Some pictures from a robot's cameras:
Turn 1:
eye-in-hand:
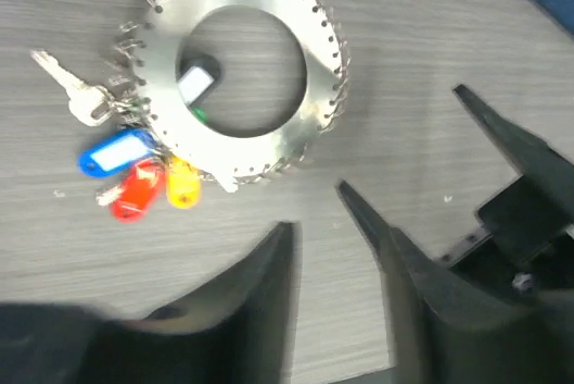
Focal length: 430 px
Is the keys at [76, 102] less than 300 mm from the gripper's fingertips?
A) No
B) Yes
B) Yes
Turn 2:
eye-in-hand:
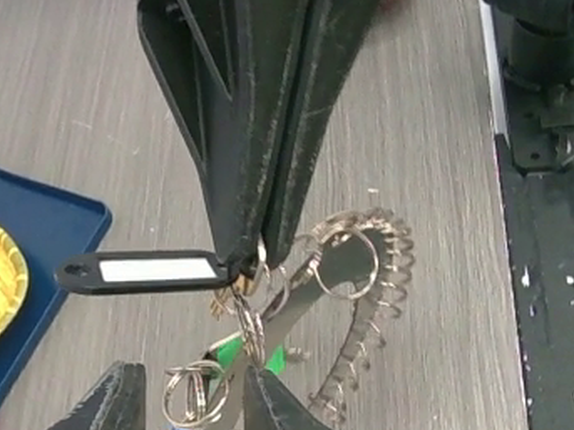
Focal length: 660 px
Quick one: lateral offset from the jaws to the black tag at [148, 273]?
left 12 mm
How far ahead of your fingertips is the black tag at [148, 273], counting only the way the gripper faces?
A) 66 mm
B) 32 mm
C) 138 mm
B) 32 mm
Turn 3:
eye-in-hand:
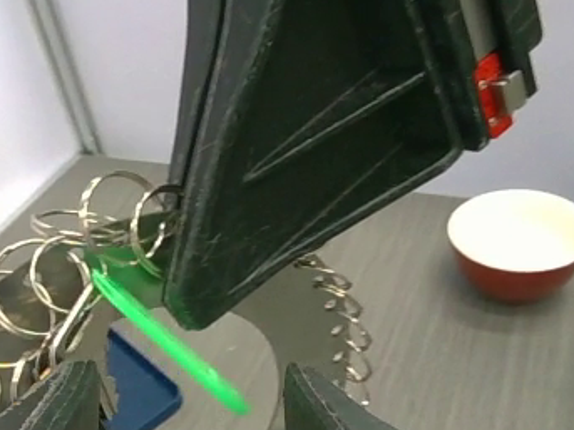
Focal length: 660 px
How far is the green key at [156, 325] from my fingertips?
15 mm
